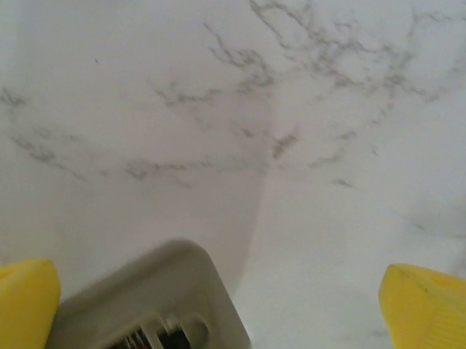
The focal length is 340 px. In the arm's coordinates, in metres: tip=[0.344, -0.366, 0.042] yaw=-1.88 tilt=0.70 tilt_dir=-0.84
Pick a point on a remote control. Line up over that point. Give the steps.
Remote control: at (175, 288)
Going straight down, the gripper lands at: (208, 272)
Gap right in the image ≈ -0.009 m
Gap up in the image ≈ -0.004 m
Image right, in the arm's axes = (cos(yaw), sin(yaw)) = (cos(-1.88), sin(-1.88)) = (-0.304, -0.953)
Image up, in the arm's axes = (-sin(yaw), cos(yaw)) = (0.953, -0.304)
Move = gap right · image right + gap up · image up = -0.009 · (-0.304, -0.953) + (-0.004) · (0.953, -0.304) = (-0.001, 0.010) m
Target = tip + move = (0.344, -0.366) + (-0.001, 0.010) = (0.343, -0.356) m
Distance to move = √((-0.001)² + 0.010²) = 0.010 m
Already lined up (within 0.02 m)? 0.010 < 0.02, so yes
